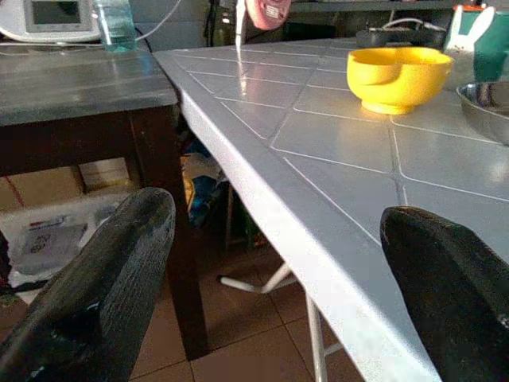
the shallow yellow plastic bowl measured width: 9.9 centimeters
the white appliance camera distance: 66.4 centimeters
distant one of the bottle, the shallow yellow plastic bowl: the bottle
